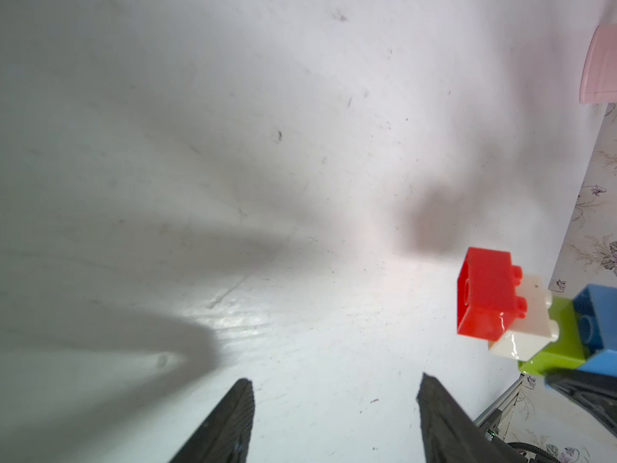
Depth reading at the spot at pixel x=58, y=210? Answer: 69 millimeters
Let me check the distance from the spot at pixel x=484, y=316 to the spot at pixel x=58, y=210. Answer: 148 millimeters
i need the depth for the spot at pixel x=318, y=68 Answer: 97 millimeters
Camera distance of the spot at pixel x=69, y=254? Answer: 72 millimeters
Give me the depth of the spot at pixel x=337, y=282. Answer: 131 millimeters
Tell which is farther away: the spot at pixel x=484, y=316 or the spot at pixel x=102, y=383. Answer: The spot at pixel x=484, y=316
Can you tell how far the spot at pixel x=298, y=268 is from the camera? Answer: 115 millimeters
